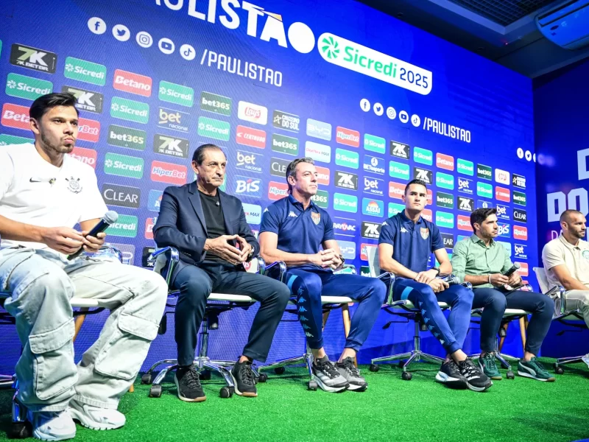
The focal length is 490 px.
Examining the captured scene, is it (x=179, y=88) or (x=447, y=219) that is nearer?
(x=179, y=88)

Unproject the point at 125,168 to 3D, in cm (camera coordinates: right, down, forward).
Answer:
(-118, -37, 353)

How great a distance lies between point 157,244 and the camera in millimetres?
2638

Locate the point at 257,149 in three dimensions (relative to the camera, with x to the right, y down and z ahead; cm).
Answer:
(-31, -59, 411)

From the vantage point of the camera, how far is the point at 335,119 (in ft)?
15.3

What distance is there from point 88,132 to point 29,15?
84 centimetres

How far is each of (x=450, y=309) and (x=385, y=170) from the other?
1.89m

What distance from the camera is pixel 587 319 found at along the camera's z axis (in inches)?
145

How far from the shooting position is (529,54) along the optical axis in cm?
649

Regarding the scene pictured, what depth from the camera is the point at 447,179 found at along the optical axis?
5391 mm

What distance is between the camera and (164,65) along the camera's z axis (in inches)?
150

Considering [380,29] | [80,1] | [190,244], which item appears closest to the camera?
[190,244]

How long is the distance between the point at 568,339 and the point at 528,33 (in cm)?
375

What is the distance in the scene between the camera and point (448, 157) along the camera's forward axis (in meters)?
5.46

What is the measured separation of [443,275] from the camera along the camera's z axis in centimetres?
374

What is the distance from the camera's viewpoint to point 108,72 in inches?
141

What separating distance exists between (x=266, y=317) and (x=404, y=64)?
3.75 m

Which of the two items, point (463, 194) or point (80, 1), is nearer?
point (80, 1)

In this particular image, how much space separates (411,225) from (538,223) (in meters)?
3.21

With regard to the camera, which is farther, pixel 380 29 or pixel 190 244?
pixel 380 29

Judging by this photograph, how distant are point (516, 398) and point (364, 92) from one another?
10.9 feet

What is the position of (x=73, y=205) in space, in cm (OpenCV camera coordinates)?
(-92, -6, 211)

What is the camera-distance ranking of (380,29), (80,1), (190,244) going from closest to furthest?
(190,244)
(80,1)
(380,29)
